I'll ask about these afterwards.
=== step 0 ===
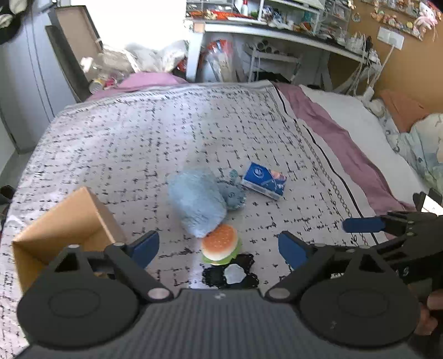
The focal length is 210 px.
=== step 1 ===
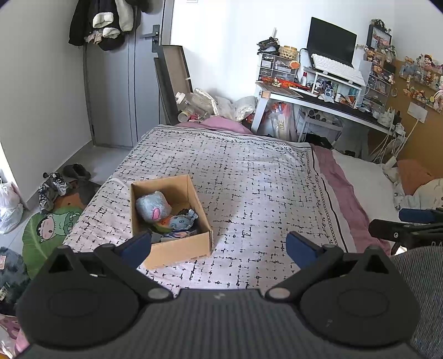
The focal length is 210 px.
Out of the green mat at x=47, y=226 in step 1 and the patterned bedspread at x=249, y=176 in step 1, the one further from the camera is the green mat.
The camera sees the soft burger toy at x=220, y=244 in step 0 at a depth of 254 millimetres.
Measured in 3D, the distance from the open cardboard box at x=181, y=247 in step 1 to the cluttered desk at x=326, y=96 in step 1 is 1065 millimetres.
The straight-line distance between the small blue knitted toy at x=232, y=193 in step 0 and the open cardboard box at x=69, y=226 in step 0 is 256 millimetres.
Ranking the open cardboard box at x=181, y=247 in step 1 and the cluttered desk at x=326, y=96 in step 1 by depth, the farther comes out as the cluttered desk.
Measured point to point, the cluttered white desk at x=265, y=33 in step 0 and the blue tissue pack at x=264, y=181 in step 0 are 594 millimetres apart.
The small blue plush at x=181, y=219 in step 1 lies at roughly 462 millimetres from the camera.
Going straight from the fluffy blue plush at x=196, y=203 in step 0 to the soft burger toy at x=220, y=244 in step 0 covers 61 millimetres.
